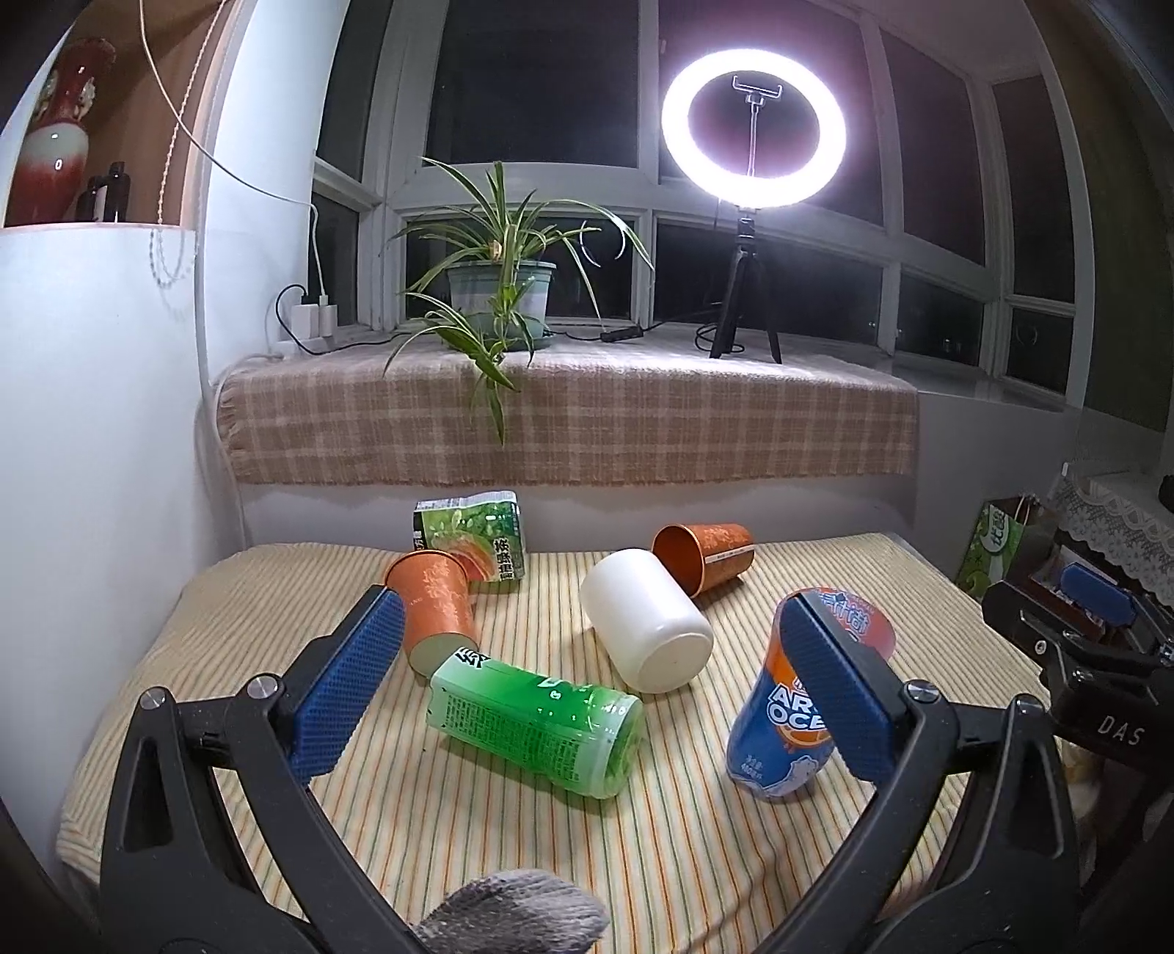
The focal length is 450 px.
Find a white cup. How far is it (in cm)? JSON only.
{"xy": [650, 627], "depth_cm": 27.1}
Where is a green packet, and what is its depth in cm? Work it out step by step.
Position in the image: (478, 528)
Edge pixels: (463, 497), (473, 581)
Span in pixels = √((473 - 463)² + (581 - 497)²) = 85 px
Actual span ≈ 7.5 cm
Depth = focal length · actual span / span in pixels = 450 · 7.5 / 85 = 39.7 cm
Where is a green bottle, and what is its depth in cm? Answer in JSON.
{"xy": [572, 733], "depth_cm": 19.5}
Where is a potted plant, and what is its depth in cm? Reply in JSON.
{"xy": [515, 240], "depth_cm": 47.6}
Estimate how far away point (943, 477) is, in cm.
56.6
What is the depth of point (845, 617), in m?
0.185
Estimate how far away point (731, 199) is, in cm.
50.7
